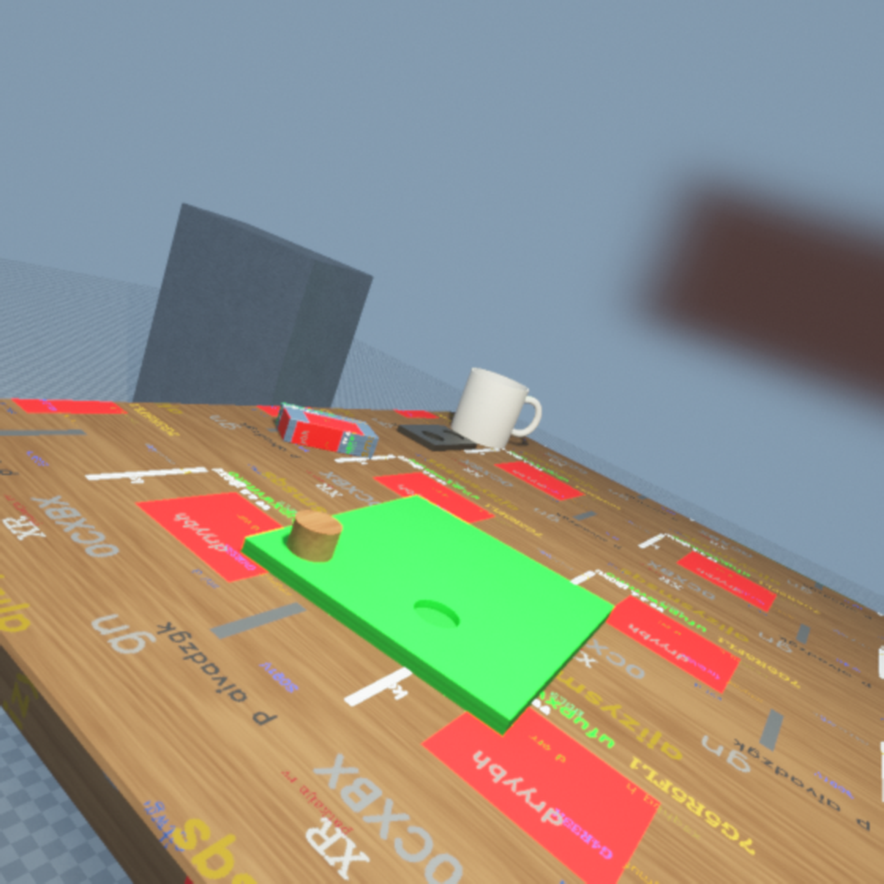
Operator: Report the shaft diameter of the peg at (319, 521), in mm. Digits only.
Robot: 32
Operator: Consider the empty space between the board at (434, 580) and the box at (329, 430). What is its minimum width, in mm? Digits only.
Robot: 106
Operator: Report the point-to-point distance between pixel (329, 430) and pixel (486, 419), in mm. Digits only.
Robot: 318
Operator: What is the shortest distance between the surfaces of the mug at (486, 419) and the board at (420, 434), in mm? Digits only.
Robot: 28
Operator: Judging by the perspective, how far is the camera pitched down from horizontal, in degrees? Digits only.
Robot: 14
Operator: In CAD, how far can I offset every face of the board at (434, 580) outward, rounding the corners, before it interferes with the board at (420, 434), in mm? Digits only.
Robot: 206
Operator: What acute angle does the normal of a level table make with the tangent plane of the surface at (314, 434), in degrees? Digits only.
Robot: 0
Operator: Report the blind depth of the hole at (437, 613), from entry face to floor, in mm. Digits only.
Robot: 6
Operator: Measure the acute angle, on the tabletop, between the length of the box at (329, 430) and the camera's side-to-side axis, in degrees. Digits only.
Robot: 24
